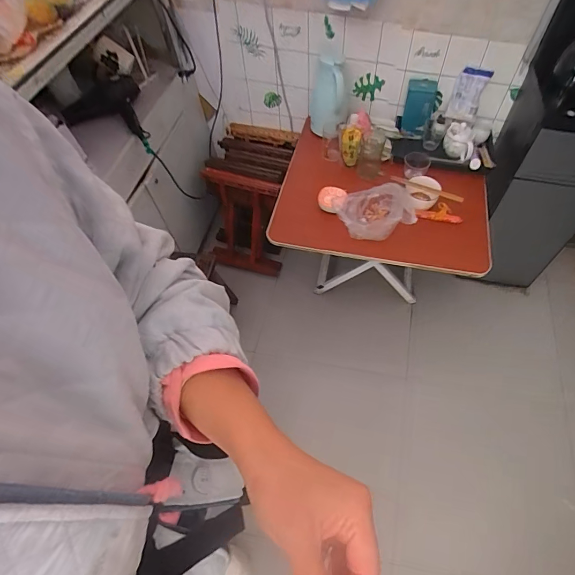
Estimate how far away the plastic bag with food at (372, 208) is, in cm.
104.7
